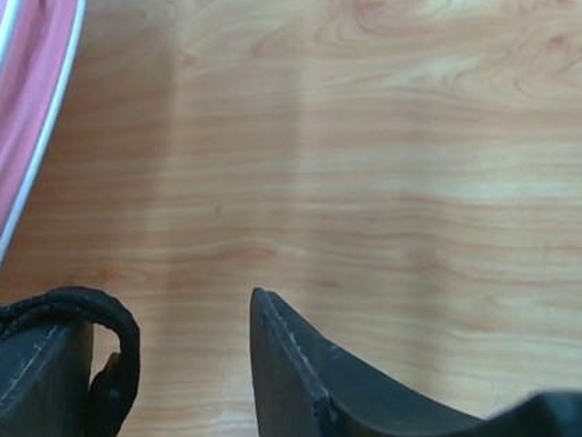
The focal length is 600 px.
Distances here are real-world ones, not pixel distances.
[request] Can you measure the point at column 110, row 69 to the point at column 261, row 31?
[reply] about 0.069 m
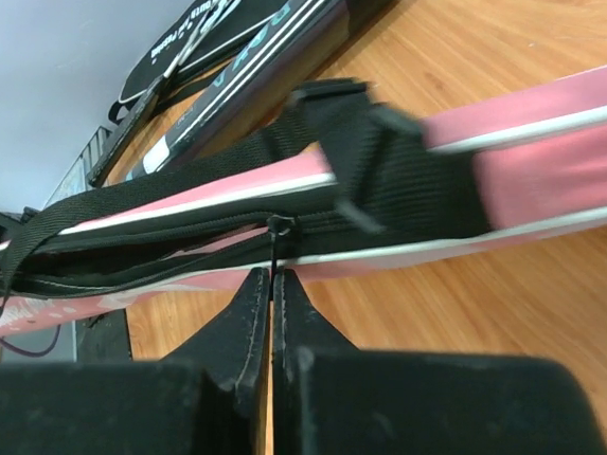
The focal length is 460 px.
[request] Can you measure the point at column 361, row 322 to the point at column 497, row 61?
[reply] about 0.213 m
